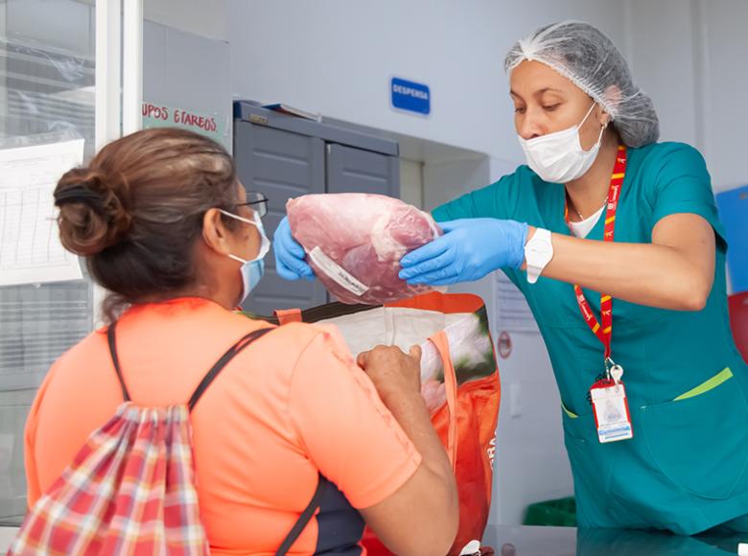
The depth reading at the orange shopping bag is 7 feet.
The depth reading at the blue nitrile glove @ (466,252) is 7 feet.
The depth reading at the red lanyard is 8 feet.
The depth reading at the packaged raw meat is 7 feet.
